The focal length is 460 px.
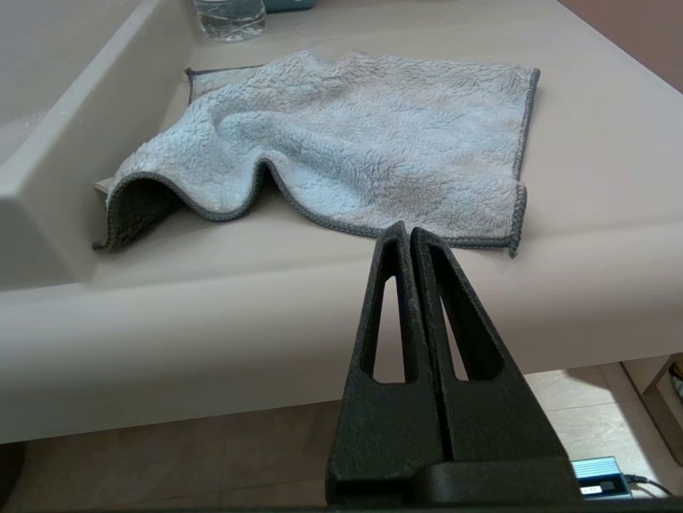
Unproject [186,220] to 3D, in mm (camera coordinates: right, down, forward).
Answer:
(-84, -20, 259)

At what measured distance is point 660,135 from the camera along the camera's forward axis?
0.269 meters

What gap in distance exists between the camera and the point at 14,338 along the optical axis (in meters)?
0.214

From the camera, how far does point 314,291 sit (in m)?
0.212

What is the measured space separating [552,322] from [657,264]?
5.7cm

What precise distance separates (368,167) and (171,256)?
110 millimetres

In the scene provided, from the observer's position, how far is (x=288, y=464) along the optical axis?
92.1 centimetres

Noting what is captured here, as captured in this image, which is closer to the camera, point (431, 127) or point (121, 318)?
point (121, 318)

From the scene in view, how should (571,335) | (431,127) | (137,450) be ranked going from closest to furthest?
(571,335) < (431,127) < (137,450)

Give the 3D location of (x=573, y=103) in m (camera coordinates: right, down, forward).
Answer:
(0.162, -0.107, 0.308)

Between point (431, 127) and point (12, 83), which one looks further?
point (12, 83)

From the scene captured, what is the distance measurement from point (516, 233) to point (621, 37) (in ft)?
1.806

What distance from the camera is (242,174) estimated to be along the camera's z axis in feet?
0.873

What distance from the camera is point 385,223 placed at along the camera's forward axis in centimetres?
23.8

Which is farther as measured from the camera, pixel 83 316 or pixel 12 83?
pixel 12 83

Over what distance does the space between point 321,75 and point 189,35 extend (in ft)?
0.582

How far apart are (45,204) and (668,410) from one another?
108.3 cm

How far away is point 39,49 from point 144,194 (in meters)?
0.326

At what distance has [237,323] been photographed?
21.0 cm

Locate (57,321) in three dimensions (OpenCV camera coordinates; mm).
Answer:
(-126, 29, 216)

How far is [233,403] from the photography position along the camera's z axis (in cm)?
23.3

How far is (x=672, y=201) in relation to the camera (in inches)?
8.83

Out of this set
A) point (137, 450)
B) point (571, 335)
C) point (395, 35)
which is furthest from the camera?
point (137, 450)
